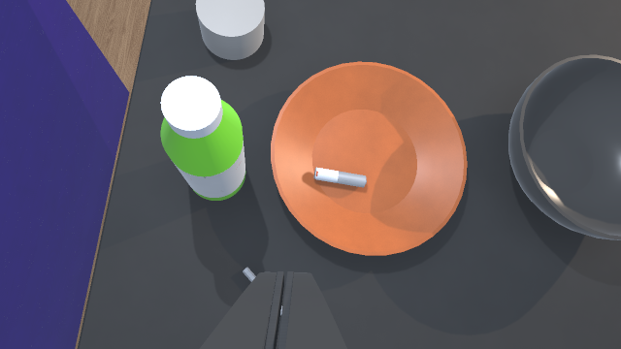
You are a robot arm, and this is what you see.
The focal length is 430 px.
Q1. To center the cylinder @ column 231, row 26 on the gripper's axis, what sideways and vertical motion is required? Answer in a sentence.
A1. The sideways and vertical offset from the gripper's axis to the cylinder @ column 231, row 26 is 2.5 in left and 3.0 in up.

Q2. vertical distance from gripper axis to the bottle @ column 203, row 138 (gripper frame)? Answer in a sentence.
A2. According to the wrist camera, the bottle @ column 203, row 138 sits relative to the claw's center line at 0.8 in up.

Q3. does the gripper need to shift right to line up with the bowl @ column 572, row 144
True or false?
A3. true

Q4. From the tips of the fingers, how far is it to the plate @ column 375, row 144? Answer in a sentence.
A4. The straight-line distance between the gripper tips and the plate @ column 375, row 144 is 10.5 in.

Q5. Sideways, where's the bottle @ column 203, row 138 compared to the fingertips? Answer in a sentence.
A5. The lateral move that lines the hand up with the bottle @ column 203, row 138 is 2.1 in left.

Q6. Give the two-axis move, ignoring depth, that centers the gripper on the point at column 189, row 103. Answer in a sentence.
A6. In the plane perpendicular to the gripper's axis, the tool must move to align with the point at column 189, row 103 by 2.2 in left and 1.6 in up.

